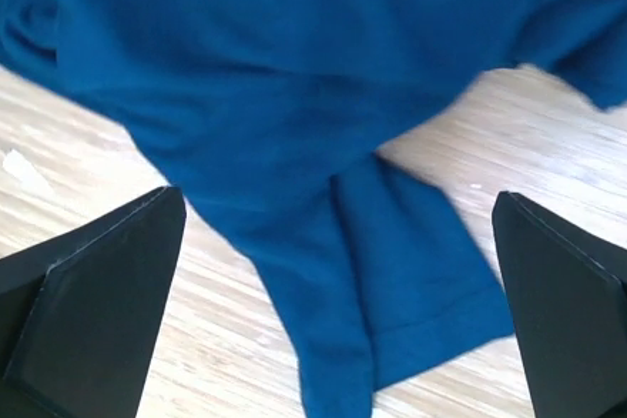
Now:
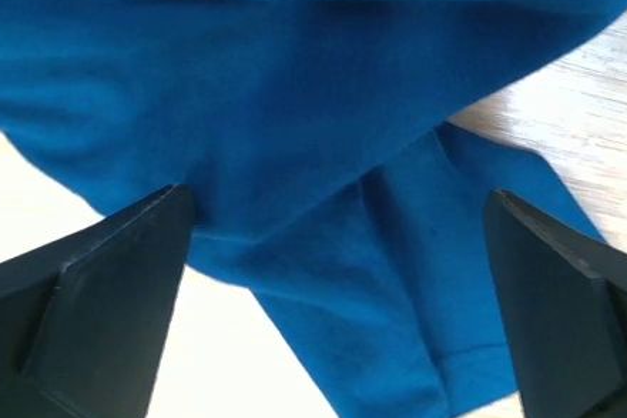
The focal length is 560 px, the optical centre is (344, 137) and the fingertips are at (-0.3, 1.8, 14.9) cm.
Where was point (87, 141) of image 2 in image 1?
[176, 144]
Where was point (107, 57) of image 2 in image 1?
[201, 93]
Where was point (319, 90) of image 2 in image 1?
[311, 126]
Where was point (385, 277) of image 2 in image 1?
[339, 257]
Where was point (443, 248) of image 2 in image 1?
[378, 245]
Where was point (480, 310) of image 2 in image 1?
[400, 296]
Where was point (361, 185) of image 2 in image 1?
[329, 186]
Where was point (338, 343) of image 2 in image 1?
[303, 298]
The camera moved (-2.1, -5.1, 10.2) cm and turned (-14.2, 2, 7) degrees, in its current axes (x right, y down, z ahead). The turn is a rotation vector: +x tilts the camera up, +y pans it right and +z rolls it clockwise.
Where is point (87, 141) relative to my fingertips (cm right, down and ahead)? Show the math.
Same point in image 1: (176, 144)
Lens distortion: small
Without the rotation = (176, 144) rotated by (14.2, -2, -7) degrees = (144, 25)
Disparity in y = 25 - 141 = -116 px
Pixels from centre = 25 - 137 = -112 px
Depth = (focal length × move down - pixels from centre × move ahead) / disparity = (560 × (-5.1) - (-112) × 10.2) / (-116) = (-2856 - (-1142.4)) / (-116) = -1713.6 / (-116) = 14.8 cm
Right of the camera = (x - centre x) × depth / focal length = (87 - 344) × 14.8 / 560 = -6.8 cm
Down from the camera = (y - centre y) × depth / focal length = (141 - 137) × 14.8 / 560 = 0.1 cm
Offset = (right, down, depth) - fingertips = (-6.8, 0.1, 14.8) - (-0.3, 1.8, 14.9) = (-6.5, -1.7, -0.1) cm
If I closed now, would that point be between the fingertips? no
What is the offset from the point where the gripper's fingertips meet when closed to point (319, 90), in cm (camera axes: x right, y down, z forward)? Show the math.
Same point in image 1: (311, 126)
Lens distortion: small
Without the rotation = (311, 126) rotated by (14.2, -2, -7) degrees = (280, -11)
Disparity in y = -11 - 90 = -101 px
Pixels from centre = -11 - 137 = -148 px
Depth = (focal length × move down - pixels from centre × move ahead) / disparity = (560 × (-5.1) - (-148) × 10.2) / (-101) = (-2856 - (-1509.6)) / (-101) = -1346.4 / (-101) = 13.3 cm
Right of the camera = (x - centre x) × depth / focal length = (319 - 344) × 13.3 / 560 = -0.6 cm
Down from the camera = (y - centre y) × depth / focal length = (90 - 137) × 13.3 / 560 = -1.1 cm
Offset = (right, down, depth) - fingertips = (-0.6, -1.1, 13.3) - (-0.3, 1.8, 14.9) = (-0.3, -2.9, -1.6) cm
If I closed now, would that point be between the fingertips? no
